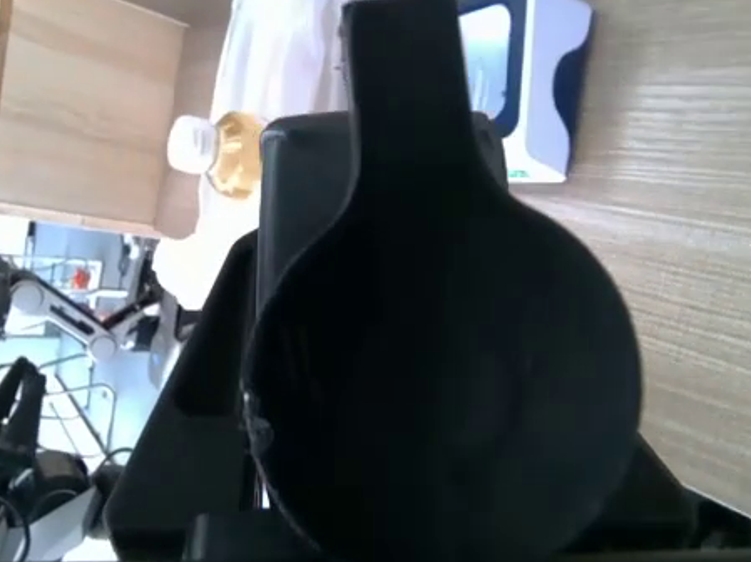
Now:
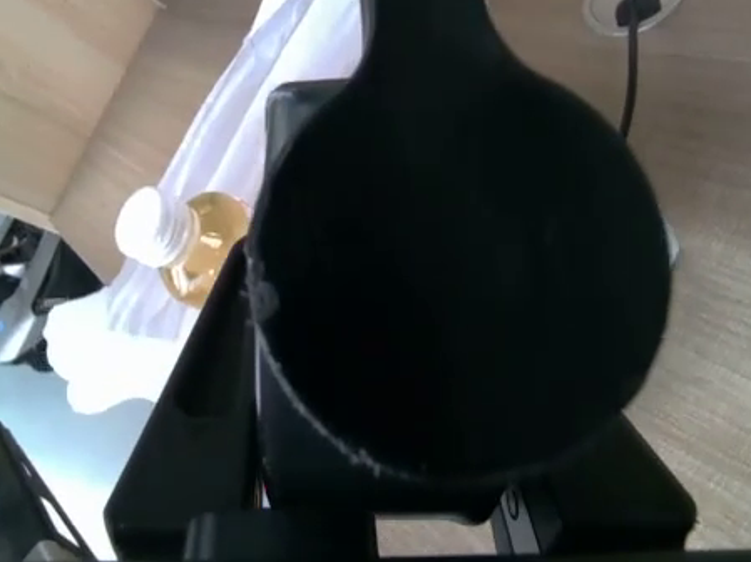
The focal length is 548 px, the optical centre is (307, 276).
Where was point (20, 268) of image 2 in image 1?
[156, 308]
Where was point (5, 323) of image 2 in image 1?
[159, 356]
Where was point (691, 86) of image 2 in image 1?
out of view
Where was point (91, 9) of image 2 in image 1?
[133, 48]
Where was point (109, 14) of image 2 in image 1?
[148, 46]
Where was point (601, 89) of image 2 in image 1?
out of view
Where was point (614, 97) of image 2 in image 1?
out of view
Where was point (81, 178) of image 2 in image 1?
[167, 185]
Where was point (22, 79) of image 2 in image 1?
[101, 121]
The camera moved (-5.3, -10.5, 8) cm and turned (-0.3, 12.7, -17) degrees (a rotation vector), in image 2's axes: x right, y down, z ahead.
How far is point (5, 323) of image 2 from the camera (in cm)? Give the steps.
In image 1: (159, 356)
Lens distortion: small
With the camera's turn undone = (159, 356) rotated by (0.3, -12.7, 17) degrees = (1, 290)
Shift in y = 290 − 323 = -33 px
Pixels from centre = 290 − 276 = 14 px
Depth = (focal length × move down − pixels from centre × move ahead) ÷ shift = (548 × (-10.5) − 14 × 8) ÷ (-33) = (-5754 − 112) ÷ (-33) = -5866 ÷ (-33) = 177.8 cm
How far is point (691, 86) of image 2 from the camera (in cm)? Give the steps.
In image 1: out of view, so can't triangulate
Depth by eye ≈ 30.8 cm
